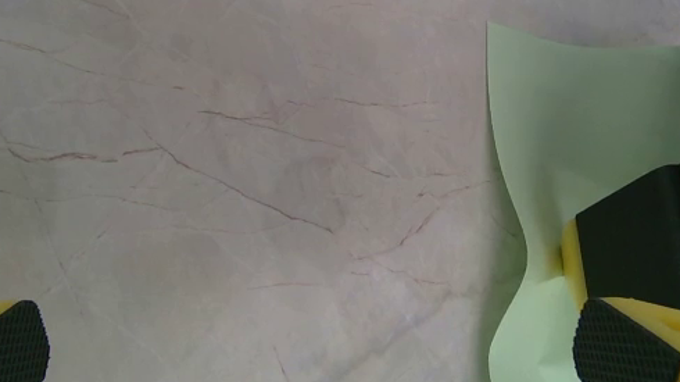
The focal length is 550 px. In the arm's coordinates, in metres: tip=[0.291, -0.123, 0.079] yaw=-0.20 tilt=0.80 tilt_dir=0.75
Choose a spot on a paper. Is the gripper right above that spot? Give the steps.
Paper: at (584, 118)
Where the gripper would land: (185, 288)
Error right in the image ≈ 0.180 m
Error up in the image ≈ 0.059 m
Image right, in the arm's axes = (cos(yaw), sin(yaw)) = (cos(-0.20), sin(-0.20)) = (0.980, -0.199)
Image up, in the arm's axes = (-sin(yaw), cos(yaw)) = (0.199, 0.980)
Move = error right * image right + error up * image up = 0.180 * (0.980, -0.199) + 0.059 * (0.199, 0.980) = (0.188, 0.022) m
Goal = tip + move = (0.291, -0.123) + (0.188, 0.022) = (0.479, -0.101) m
Distance to move = sqrt(0.188^2 + 0.022^2) = 0.189 m
Lined up (within 0.02 m)? 0.189 >= 0.02, so no
